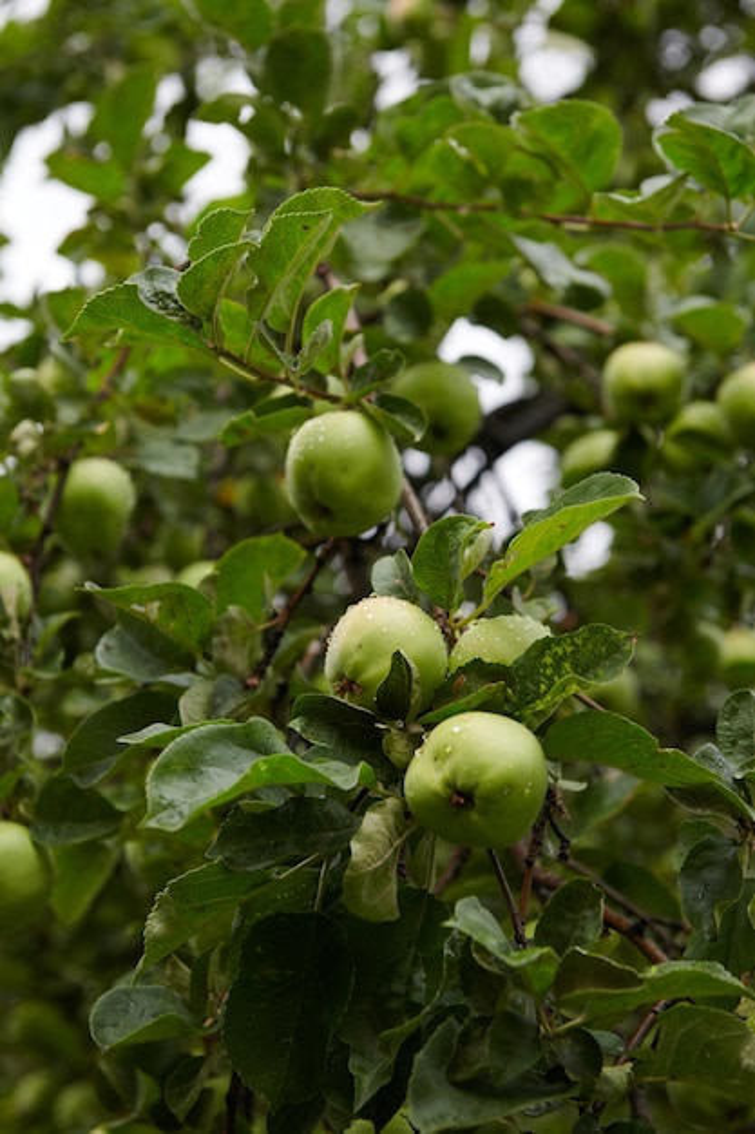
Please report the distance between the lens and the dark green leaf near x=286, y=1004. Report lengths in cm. 92.9 cm
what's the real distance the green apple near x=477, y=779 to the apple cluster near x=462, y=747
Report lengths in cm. 1.6 cm
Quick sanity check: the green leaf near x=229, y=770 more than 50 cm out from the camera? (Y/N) Y
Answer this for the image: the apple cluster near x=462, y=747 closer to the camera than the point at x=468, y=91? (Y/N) Y
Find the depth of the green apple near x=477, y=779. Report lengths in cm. 85.8 cm
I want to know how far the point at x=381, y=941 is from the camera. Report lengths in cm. 94.3 cm
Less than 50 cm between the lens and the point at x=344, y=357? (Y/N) N
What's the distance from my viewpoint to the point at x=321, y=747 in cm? 91.3 cm
